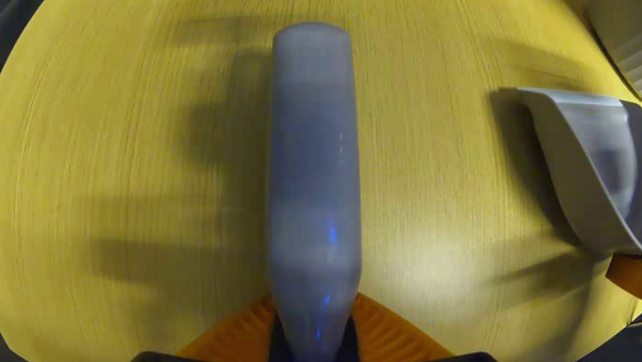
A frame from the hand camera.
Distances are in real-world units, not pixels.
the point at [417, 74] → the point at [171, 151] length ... 0.17 m.
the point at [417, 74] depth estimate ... 0.18 m.
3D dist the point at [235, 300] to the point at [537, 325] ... 0.23 m.
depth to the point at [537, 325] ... 0.16 m.
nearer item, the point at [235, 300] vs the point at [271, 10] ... The point at [235, 300].
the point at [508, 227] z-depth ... 0.17 m.
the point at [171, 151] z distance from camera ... 0.17 m.
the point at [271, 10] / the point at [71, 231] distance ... 0.23 m.
